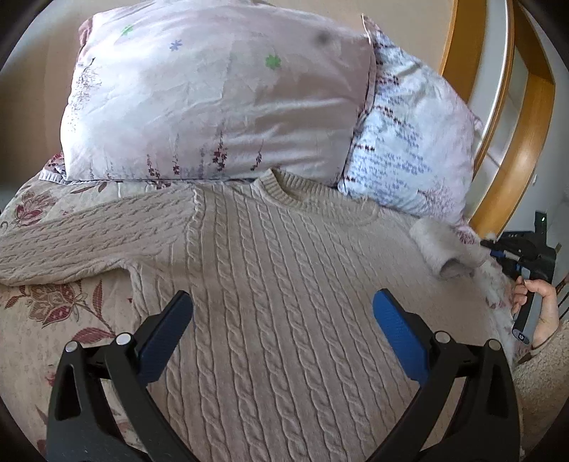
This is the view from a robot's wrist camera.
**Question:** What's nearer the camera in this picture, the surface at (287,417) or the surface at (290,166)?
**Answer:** surface at (287,417)

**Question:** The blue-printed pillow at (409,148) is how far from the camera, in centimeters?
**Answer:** 35.2

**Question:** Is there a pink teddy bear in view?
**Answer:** no

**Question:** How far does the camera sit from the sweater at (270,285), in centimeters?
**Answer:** 20.4

